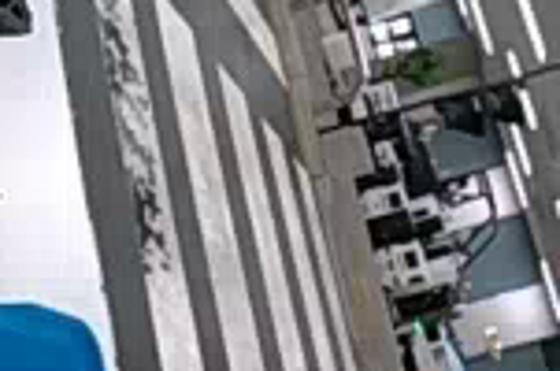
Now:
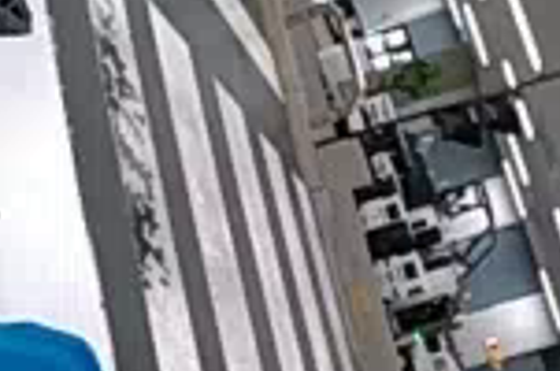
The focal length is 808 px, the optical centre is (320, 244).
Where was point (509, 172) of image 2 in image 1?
[512, 162]
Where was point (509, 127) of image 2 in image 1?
[513, 117]
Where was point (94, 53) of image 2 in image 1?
[98, 36]
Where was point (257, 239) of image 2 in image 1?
[259, 225]
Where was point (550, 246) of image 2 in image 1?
[551, 237]
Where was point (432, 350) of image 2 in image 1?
[431, 339]
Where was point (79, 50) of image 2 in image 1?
[83, 32]
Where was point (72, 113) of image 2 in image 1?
[75, 96]
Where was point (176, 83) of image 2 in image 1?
[178, 66]
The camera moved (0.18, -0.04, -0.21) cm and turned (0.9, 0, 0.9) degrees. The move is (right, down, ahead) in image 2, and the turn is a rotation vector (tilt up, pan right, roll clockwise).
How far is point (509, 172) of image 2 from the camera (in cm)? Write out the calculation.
In image 1: (512, 162)
Lens distortion: small
With the camera's turn undone = (512, 162) rotated by (-0.9, 0, -0.9) degrees = (511, 172)
Parallax in x = 511 - 509 = 2 px, too small to triangulate
Depth by eye ≈ 778.8 cm
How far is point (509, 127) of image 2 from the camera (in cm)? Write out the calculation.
In image 1: (513, 117)
Lens distortion: small
With the camera's turn undone = (513, 117) rotated by (-0.9, 0, -0.9) degrees = (511, 127)
Parallax in x = 511 - 509 = 2 px, too small to triangulate
Depth by eye ≈ 715.9 cm
